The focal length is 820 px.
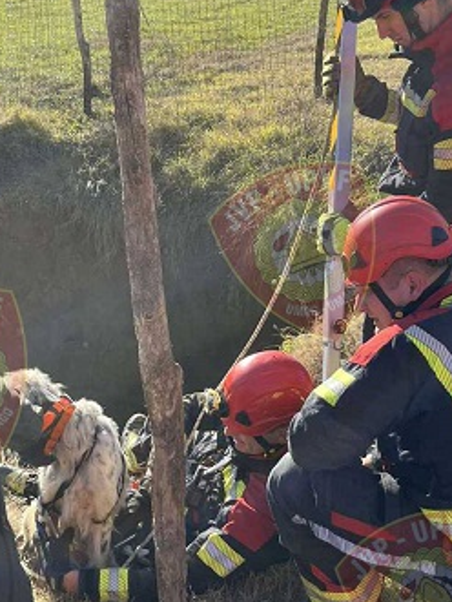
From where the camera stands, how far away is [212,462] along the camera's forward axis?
4.52 meters

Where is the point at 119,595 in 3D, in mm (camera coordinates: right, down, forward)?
(-453, 1252, 3442)

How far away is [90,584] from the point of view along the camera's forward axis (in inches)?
137

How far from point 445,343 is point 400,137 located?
5.40ft

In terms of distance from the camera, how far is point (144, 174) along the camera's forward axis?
2.73m

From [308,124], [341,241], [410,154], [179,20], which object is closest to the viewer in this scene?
[341,241]

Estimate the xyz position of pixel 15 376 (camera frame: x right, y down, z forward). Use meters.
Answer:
(-0.88, 0.32, 3.41)

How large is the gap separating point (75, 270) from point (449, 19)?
19.2 feet

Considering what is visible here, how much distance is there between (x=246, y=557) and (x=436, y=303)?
4.75 feet

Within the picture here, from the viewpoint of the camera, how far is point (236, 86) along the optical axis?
1088 centimetres

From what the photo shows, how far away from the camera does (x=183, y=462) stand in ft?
10.5

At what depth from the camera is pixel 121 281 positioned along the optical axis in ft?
28.8

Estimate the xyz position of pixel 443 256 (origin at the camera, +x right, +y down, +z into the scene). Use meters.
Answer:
(0.69, -0.14, 2.61)

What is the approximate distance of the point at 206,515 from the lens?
4.21 m

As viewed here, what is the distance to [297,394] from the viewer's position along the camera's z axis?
355 centimetres

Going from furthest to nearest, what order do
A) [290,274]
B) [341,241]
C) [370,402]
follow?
[290,274] > [341,241] > [370,402]

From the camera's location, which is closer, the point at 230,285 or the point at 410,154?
the point at 410,154

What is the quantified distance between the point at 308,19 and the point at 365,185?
21.0ft

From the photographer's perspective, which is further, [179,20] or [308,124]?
[179,20]

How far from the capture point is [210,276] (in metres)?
8.45

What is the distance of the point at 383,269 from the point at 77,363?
21.6 ft

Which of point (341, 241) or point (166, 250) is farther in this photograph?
point (166, 250)

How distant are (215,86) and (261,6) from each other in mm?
4418
